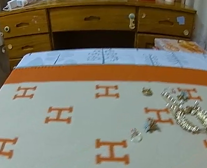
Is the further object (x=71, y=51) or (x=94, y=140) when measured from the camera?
(x=71, y=51)

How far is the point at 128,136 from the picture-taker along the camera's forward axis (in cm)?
28.3

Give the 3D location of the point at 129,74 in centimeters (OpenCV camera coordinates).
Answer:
(5.8, -2.2, 43.9)

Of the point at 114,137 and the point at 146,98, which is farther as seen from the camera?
the point at 146,98

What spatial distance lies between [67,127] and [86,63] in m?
0.224

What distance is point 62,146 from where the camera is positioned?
267mm

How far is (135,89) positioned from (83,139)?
0.530 ft

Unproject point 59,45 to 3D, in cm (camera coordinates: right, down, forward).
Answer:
(-27.7, -25.3, 120.9)

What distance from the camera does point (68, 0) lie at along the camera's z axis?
44.57 inches

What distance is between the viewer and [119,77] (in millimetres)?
431

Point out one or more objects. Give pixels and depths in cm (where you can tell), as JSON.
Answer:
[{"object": "ring", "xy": [136, 135]}, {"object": "blanket", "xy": [68, 157], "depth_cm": 25.1}]

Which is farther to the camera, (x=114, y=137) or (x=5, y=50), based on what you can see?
(x=5, y=50)

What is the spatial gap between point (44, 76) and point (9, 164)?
9.55 inches

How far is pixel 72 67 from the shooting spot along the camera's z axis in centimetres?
47.5

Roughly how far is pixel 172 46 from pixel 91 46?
54.2 cm

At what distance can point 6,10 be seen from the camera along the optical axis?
1.065 meters

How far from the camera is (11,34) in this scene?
110.2 cm

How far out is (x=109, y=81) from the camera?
0.415 meters
